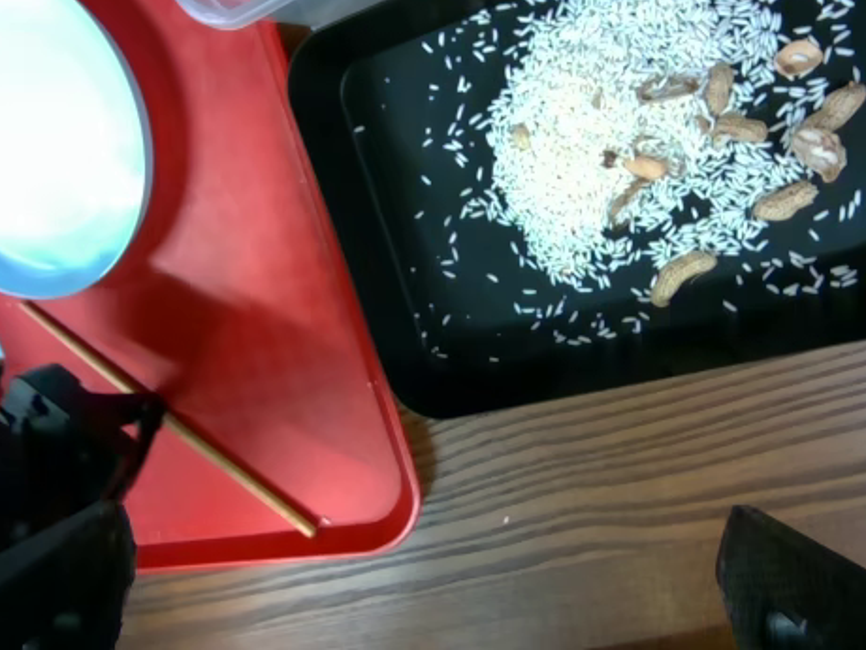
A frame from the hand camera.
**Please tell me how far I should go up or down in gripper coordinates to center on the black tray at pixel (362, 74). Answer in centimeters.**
Up 5.2 cm.

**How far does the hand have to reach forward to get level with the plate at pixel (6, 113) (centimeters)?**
28.8 cm.

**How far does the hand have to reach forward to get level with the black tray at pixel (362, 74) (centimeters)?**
24.4 cm.

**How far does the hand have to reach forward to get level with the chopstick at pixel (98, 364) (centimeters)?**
26.8 cm.

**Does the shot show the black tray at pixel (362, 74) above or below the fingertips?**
Above.

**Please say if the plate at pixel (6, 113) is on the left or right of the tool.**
Left.

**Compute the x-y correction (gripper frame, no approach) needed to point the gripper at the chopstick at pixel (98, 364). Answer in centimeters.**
Left 21.2 cm, down 12.3 cm.

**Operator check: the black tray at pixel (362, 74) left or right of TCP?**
Left.

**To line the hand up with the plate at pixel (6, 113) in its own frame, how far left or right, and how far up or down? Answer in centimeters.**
Left 24.2 cm, up 2.9 cm.

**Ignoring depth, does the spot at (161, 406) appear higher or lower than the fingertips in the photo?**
Higher.

